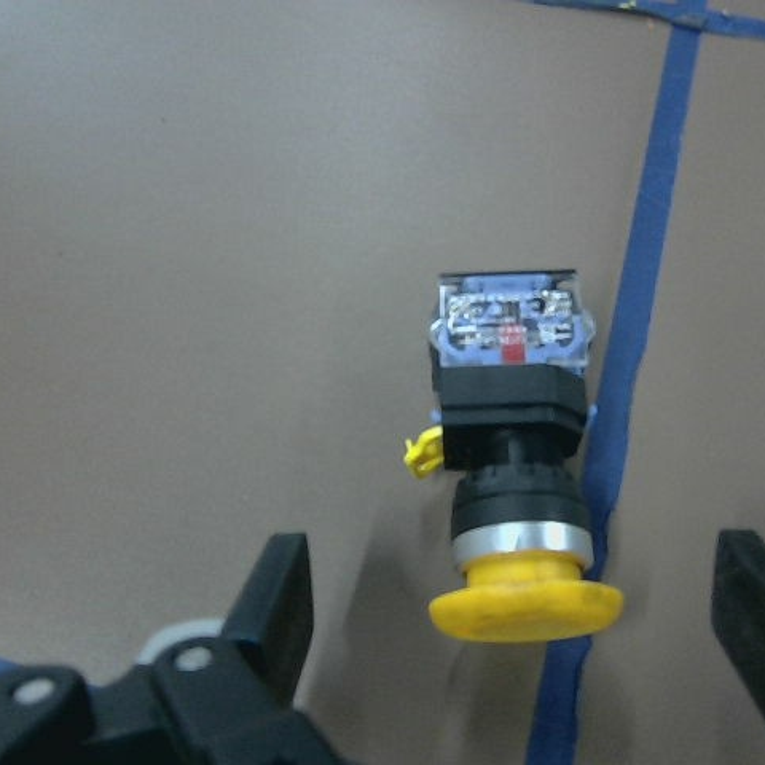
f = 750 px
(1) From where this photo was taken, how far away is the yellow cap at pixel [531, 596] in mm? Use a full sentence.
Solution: From where the picture was taken, the yellow cap at pixel [531, 596] is about 136 mm away.
